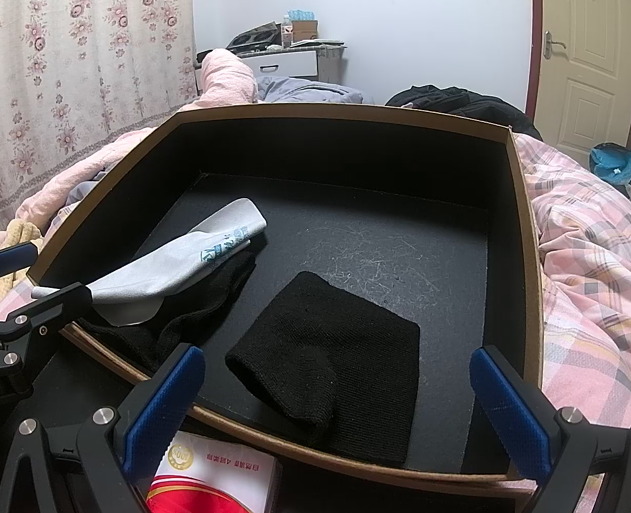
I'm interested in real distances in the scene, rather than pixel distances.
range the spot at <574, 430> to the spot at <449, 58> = 213.3 centimetres
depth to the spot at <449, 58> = 157.0 centimetres
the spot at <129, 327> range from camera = 18.0 centimetres
